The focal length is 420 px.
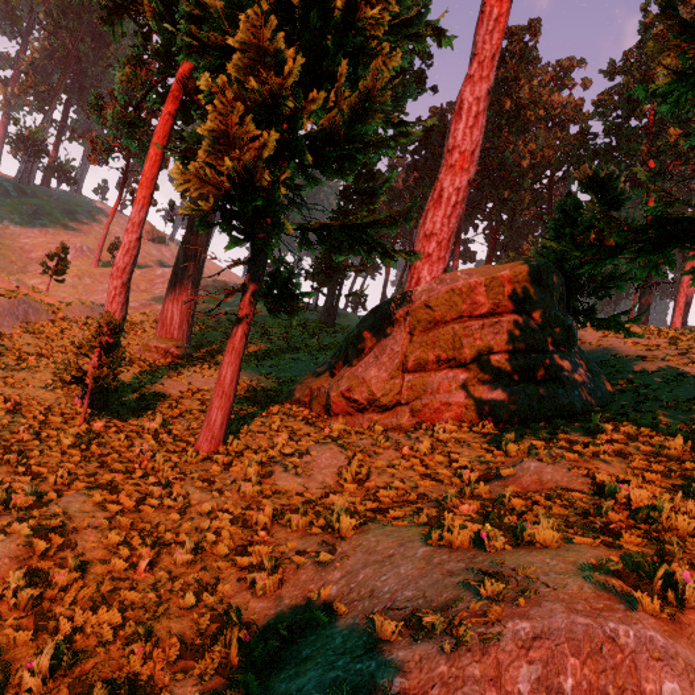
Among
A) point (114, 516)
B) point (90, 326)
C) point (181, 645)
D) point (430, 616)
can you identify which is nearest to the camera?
point (430, 616)

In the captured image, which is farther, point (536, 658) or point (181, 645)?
point (181, 645)

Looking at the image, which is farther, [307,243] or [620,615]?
[307,243]

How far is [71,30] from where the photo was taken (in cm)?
6664

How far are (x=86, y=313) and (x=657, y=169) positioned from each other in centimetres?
3989

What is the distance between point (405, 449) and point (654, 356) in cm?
1335

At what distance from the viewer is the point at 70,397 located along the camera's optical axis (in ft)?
49.2

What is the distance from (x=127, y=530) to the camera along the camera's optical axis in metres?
7.29

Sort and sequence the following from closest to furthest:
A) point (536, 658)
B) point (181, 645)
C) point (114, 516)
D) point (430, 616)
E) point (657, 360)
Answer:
point (536, 658) < point (430, 616) < point (181, 645) < point (114, 516) < point (657, 360)

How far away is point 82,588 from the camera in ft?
19.3

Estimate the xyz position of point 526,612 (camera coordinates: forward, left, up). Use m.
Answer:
(3.64, -1.53, -2.28)

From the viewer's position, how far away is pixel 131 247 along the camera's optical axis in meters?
15.2

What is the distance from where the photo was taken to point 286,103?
893cm

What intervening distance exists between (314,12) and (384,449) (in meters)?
10.4

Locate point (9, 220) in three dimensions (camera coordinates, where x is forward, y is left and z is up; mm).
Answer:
(52357, 43118, 16054)

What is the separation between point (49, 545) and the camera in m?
6.46

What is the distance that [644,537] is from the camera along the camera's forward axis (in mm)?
5562

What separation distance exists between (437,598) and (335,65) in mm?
11877

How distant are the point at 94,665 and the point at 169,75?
65.0 feet

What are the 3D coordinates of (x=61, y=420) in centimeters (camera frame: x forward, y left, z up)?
(1274, 893, -228)

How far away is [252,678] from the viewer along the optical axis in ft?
14.1

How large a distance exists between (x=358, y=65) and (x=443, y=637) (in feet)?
40.4

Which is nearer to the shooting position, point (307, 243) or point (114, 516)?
point (114, 516)
